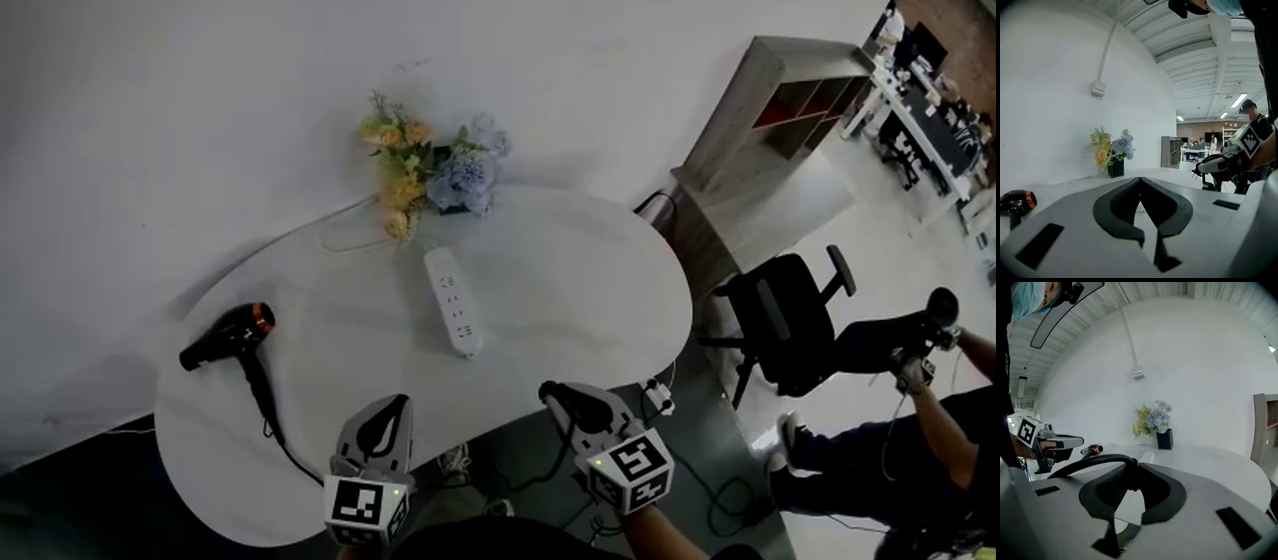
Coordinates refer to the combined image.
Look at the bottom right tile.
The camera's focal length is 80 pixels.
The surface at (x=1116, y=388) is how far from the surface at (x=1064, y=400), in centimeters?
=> 95.5cm
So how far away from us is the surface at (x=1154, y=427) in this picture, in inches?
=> 16.9in
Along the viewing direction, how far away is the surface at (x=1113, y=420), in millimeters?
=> 720mm
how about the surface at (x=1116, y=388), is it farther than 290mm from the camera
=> yes
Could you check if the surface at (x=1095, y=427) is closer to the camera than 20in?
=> no
